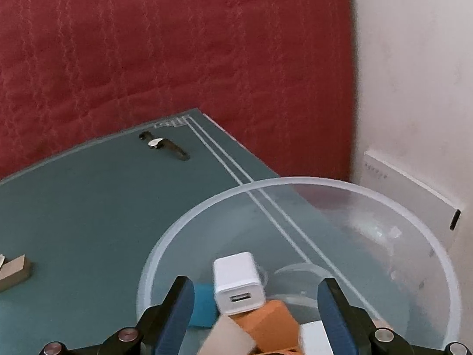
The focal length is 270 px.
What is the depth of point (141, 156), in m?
0.422
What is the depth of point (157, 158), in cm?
40.7
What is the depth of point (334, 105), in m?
0.768
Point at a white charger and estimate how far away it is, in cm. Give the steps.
Position in the image: (237, 283)
Edge pixels: (214, 290), (260, 278)
Size in pixels = sqrt((260 - 214)^2 + (290 - 278)^2) = 48 px
Physical size: about 3.0 cm
Distance from the camera = focal length * physical size / size in pixels = 270 * 3.0 / 48 = 16.9 cm
